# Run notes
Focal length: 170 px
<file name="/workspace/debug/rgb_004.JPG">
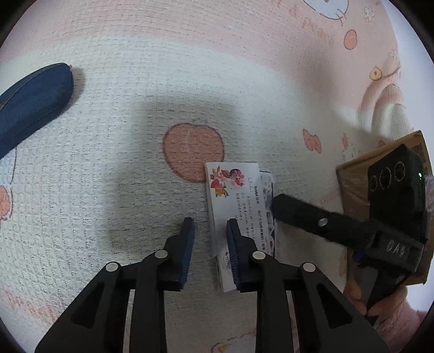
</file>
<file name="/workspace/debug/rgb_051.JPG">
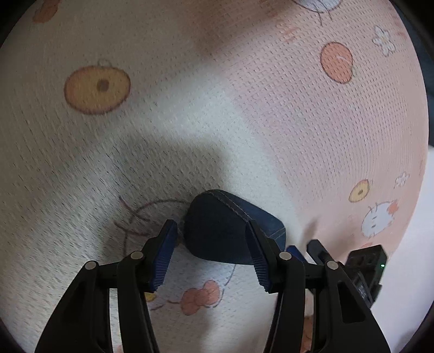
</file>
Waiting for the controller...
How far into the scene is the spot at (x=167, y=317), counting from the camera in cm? Approximately 11.0 cm.
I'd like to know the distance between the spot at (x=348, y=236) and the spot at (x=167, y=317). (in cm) Just about 44.0 cm.
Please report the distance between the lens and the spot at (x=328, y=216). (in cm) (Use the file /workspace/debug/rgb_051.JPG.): Approximately 26.8 cm.
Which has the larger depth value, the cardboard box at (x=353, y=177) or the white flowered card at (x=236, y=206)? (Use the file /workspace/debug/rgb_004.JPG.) The cardboard box, it's more distant.
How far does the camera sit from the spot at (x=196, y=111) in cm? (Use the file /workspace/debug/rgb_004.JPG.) I'd say 14.0 cm.
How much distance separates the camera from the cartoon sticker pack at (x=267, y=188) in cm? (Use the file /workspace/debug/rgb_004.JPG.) Its depth is about 15.9 cm.
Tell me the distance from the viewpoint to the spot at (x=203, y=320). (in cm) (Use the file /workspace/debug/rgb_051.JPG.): 13.4 cm, roughly.
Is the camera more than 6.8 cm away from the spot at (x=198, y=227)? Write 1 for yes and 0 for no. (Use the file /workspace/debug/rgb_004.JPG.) 1
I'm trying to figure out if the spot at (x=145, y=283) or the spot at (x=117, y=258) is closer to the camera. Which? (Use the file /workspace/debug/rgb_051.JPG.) The spot at (x=145, y=283).
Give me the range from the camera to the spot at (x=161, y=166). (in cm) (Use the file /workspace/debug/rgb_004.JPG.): It's about 12.1 cm away.
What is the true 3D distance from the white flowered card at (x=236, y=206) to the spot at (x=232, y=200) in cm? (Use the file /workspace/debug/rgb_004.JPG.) About 0.7 cm.
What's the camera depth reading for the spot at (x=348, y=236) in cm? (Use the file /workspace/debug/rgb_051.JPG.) 31.2 cm from the camera.
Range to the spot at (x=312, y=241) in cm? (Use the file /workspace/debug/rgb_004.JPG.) 17.9 cm or so.
